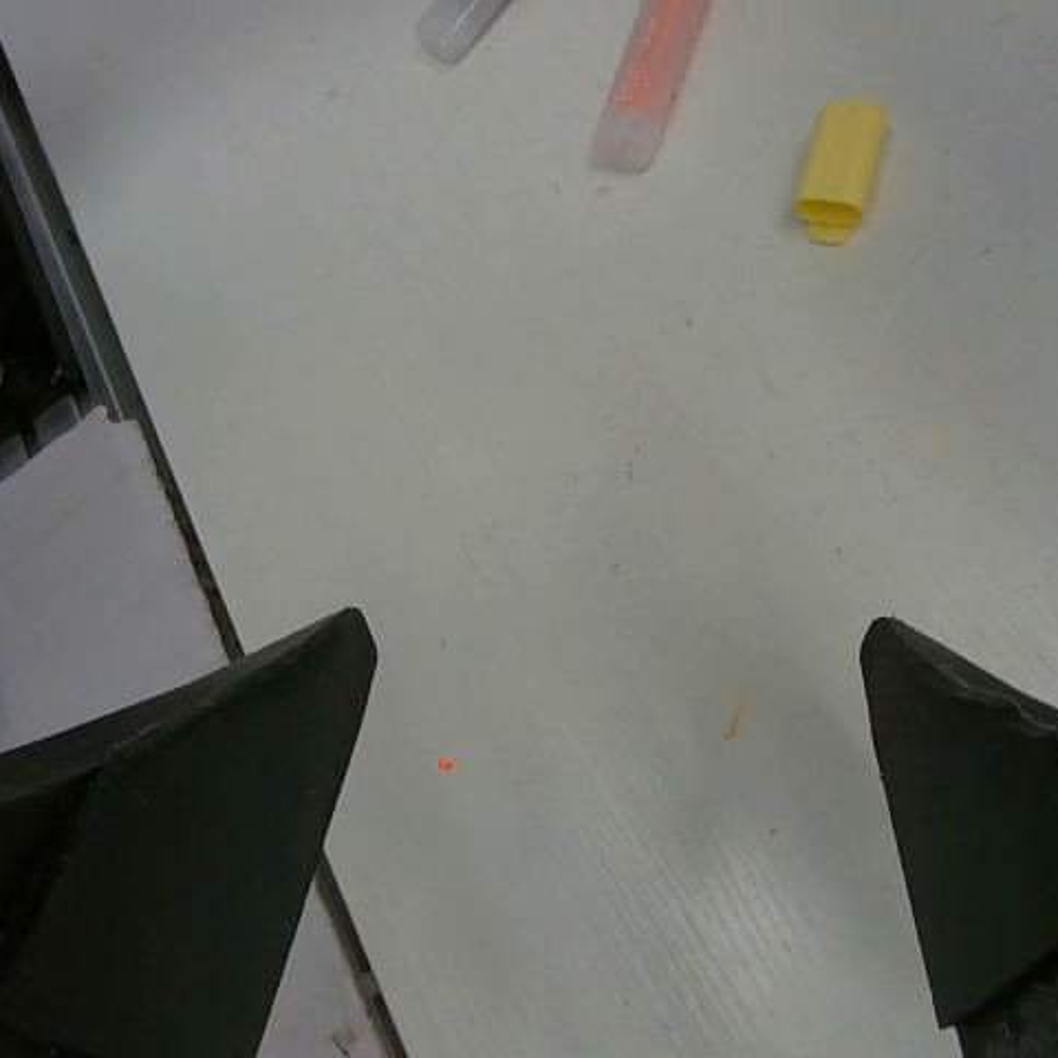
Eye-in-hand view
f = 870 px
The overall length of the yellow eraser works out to 0.047 m.
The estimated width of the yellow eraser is 0.024 m.
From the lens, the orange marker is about 0.315 m away.
